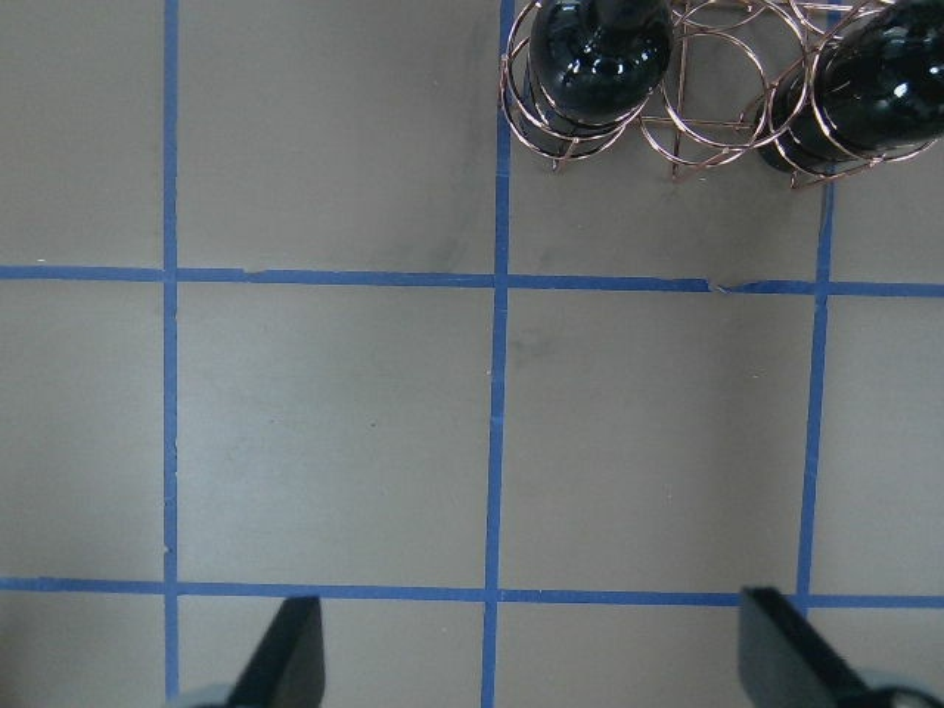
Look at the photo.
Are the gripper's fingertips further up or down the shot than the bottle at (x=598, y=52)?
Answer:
Down
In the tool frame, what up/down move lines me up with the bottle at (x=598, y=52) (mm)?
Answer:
Up 183 mm
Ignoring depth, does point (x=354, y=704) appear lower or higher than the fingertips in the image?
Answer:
Lower
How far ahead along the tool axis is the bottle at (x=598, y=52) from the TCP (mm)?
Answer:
172 mm
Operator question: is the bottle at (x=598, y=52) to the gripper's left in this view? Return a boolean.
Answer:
False
